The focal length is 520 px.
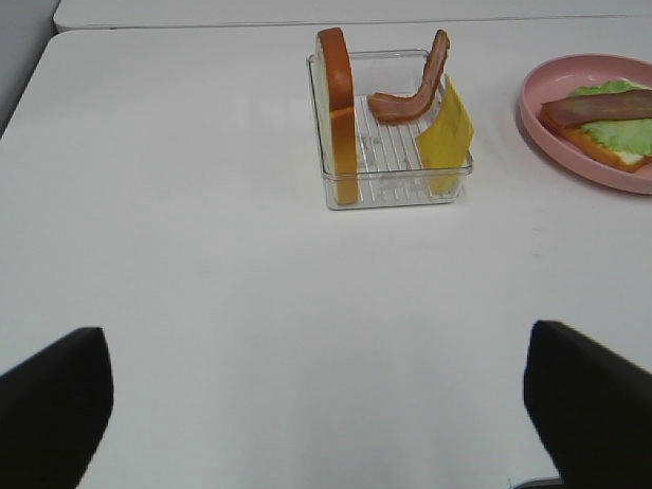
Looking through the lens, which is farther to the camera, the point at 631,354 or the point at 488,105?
the point at 488,105

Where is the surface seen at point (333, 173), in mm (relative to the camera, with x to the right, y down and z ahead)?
(7, -63, 456)

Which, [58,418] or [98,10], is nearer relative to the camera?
[58,418]

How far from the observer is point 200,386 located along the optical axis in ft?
1.235

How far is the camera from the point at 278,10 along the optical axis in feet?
2.324

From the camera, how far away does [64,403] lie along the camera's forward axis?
100 millimetres

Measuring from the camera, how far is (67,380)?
0.100 meters

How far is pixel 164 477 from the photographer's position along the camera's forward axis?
0.339 m

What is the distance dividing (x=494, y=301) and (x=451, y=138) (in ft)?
0.518

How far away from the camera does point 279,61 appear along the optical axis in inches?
24.95

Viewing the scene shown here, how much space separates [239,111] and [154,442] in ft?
1.162

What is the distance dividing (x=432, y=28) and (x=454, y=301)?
1.393ft

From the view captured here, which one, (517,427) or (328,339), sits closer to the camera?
(517,427)

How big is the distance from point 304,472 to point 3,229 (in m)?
0.335

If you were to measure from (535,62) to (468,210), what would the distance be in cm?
27.3

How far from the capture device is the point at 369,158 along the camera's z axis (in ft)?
1.738

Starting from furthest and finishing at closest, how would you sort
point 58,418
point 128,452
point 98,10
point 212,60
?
point 98,10, point 212,60, point 128,452, point 58,418

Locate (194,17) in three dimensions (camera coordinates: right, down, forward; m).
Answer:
(-0.177, -0.305, 0.692)

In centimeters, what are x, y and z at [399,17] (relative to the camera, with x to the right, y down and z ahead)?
(10.0, -30.8, 70.3)

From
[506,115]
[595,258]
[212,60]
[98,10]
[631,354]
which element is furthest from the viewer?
[98,10]

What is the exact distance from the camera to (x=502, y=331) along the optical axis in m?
0.411

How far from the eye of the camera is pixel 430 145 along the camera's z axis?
52.4 cm
